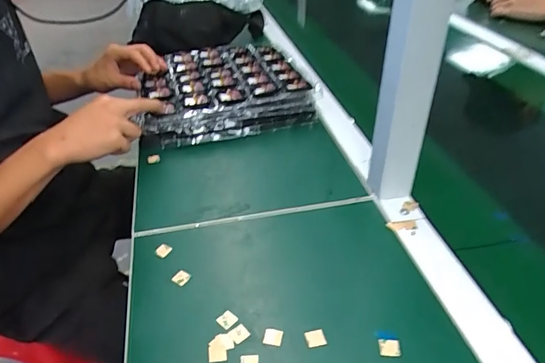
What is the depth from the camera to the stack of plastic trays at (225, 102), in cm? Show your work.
Opposite edges: (135, 117), (312, 89)
Physical size parallel to the image plane ≈ 31.3 cm
Size in pixels = √((312 - 135)² + (117 - 89)²) = 179 px
Focal length ≈ 430 px
Distance from the camera = focal length × physical size / size in pixels = 430 × 31.3 / 179 = 75.2 cm
